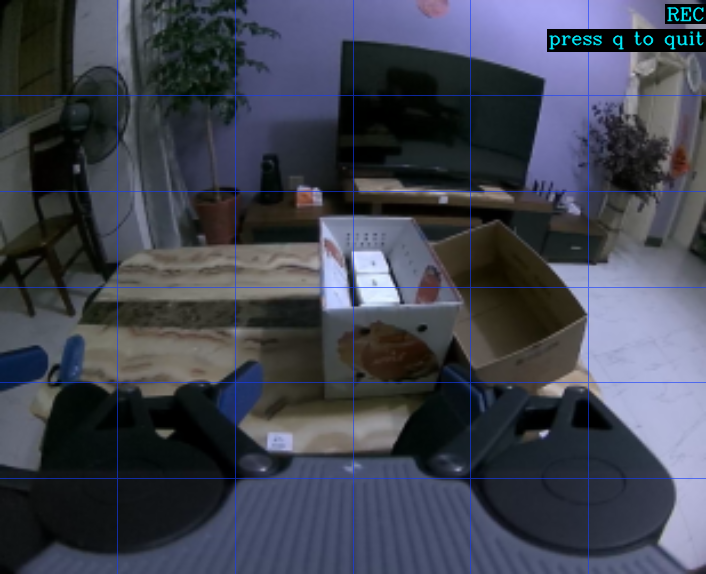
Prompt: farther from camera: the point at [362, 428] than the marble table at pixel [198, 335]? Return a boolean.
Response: False

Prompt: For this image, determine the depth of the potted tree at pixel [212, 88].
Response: Depth: 1118 millimeters.

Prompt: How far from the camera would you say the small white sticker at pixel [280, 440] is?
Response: Depth: 498 millimeters.

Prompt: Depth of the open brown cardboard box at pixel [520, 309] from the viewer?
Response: 671 millimeters, roughly.

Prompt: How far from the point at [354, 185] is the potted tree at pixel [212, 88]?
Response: Looks like 815 millimeters.

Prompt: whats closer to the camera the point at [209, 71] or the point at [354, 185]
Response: Closer: the point at [209, 71]

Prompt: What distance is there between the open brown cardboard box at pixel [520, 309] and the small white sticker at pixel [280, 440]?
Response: approx 564 millimeters

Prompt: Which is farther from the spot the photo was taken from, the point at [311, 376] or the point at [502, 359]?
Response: The point at [311, 376], I'd say.

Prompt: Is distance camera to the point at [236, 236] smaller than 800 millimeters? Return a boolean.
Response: False

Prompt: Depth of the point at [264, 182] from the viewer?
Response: Roughly 1592 millimeters.

